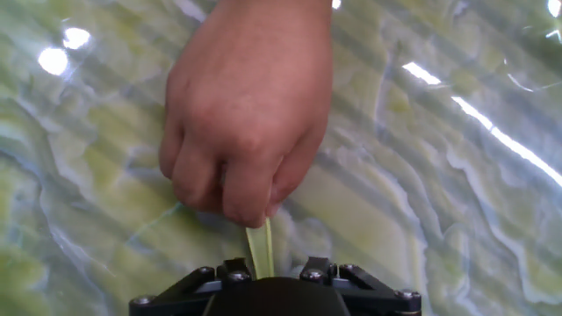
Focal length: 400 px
the depth at the point at x=545, y=55?
about 29.5 centimetres
Report the depth value at the point at x=470, y=36.
about 29.0 centimetres
What's the depth of the point at x=82, y=67 in this frame?
about 26.8 centimetres
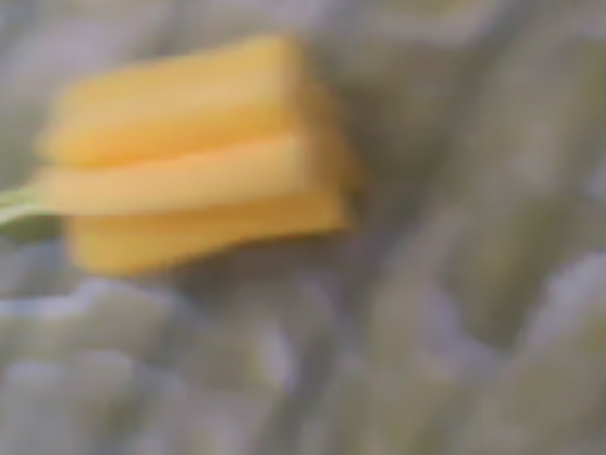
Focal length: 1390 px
the depth at the point at x=530, y=164?
about 38.9 centimetres
Report the depth value at the point at x=306, y=164.
about 35.3 centimetres
What's the depth of the point at x=192, y=26 in this frame?
about 40.8 centimetres
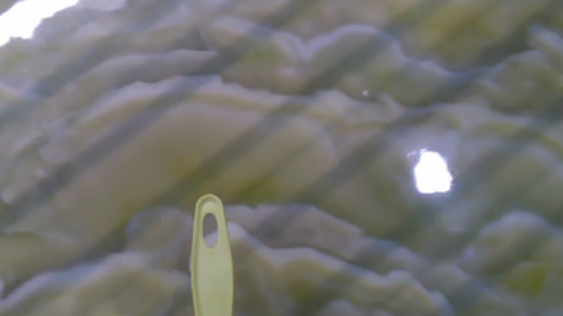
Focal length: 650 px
the depth at the point at x=424, y=125?
about 32.7 centimetres
Report the depth value at the point at x=208, y=186.
about 31.1 centimetres
What's the depth of the point at x=251, y=13 in this frame?
about 32.8 centimetres
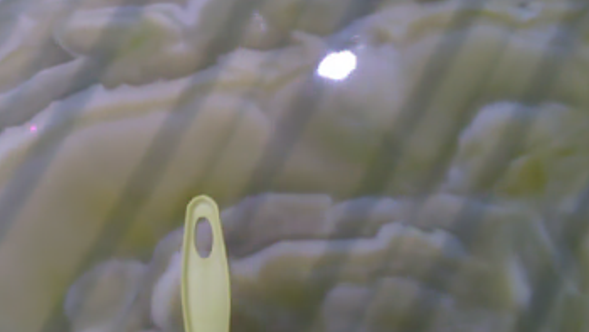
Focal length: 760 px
the depth at the point at x=581, y=44?
about 32.9 centimetres
Report the depth value at the point at x=179, y=155.
about 29.6 centimetres
What's the depth of the point at x=39, y=315 in this frame?
about 27.9 centimetres
